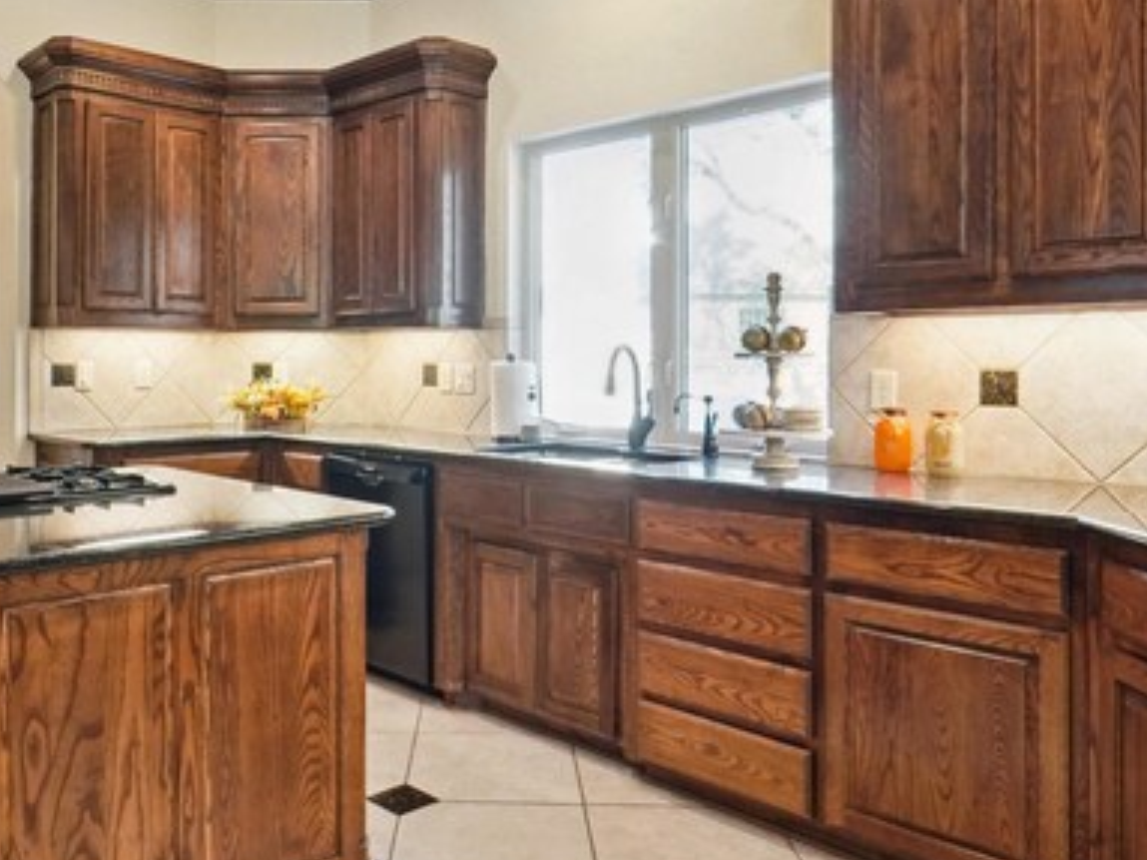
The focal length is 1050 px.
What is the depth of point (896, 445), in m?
2.945
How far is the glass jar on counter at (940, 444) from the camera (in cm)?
286.9
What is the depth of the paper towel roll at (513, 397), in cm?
407.8
